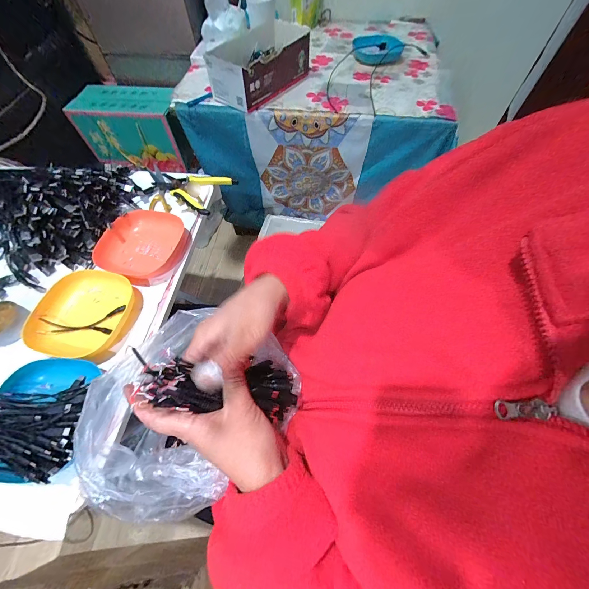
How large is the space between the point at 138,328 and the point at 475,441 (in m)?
0.437

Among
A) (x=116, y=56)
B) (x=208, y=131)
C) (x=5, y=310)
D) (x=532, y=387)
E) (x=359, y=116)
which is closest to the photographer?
(x=532, y=387)

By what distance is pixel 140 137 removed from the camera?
85.8 cm

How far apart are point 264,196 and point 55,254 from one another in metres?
0.618

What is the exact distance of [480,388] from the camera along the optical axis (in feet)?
0.570

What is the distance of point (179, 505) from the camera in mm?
258

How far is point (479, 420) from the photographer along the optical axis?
168 millimetres

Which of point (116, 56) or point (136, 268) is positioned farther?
point (116, 56)

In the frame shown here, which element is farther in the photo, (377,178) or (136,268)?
(377,178)

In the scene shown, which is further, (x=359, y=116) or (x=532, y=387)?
(x=359, y=116)

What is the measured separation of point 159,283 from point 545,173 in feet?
1.610

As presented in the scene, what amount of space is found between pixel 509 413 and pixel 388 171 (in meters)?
0.748

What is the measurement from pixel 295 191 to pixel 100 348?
710 mm

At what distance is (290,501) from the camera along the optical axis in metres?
0.210

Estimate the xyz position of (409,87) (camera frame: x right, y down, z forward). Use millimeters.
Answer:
(300, -540, 707)

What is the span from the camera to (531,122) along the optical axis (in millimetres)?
197

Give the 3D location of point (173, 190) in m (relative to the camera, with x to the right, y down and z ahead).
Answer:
(-0.238, -0.203, 0.531)

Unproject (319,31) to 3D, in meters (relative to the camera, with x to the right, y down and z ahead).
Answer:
(0.080, -0.832, 0.857)

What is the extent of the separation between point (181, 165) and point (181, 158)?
0.032 meters

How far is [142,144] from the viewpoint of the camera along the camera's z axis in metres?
0.879

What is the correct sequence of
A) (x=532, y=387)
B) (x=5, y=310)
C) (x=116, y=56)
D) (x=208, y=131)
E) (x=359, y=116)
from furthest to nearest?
1. (x=116, y=56)
2. (x=208, y=131)
3. (x=359, y=116)
4. (x=5, y=310)
5. (x=532, y=387)

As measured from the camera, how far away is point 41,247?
1.528ft

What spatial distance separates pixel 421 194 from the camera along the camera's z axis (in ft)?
0.859
